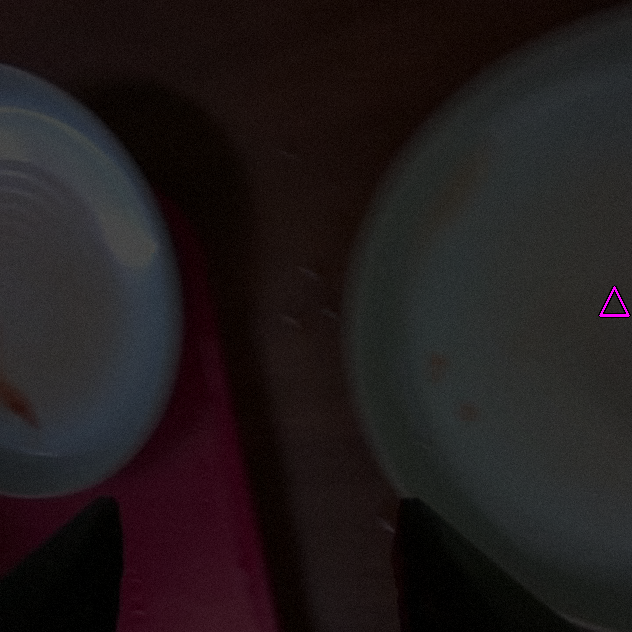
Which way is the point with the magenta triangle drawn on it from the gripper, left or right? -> right
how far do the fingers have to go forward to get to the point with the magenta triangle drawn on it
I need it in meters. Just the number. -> 0.102
